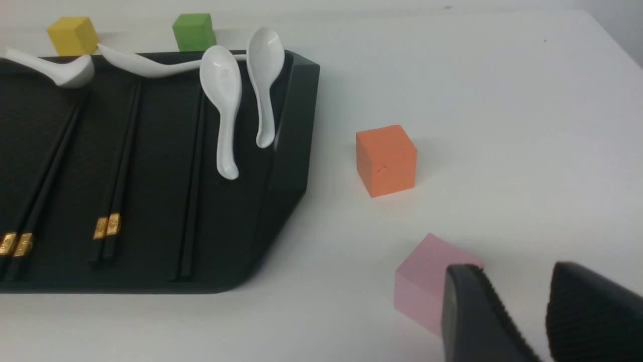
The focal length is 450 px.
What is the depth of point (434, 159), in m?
0.37
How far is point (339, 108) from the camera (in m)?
0.44
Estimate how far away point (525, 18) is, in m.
0.56
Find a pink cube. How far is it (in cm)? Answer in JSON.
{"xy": [426, 282], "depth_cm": 24.3}
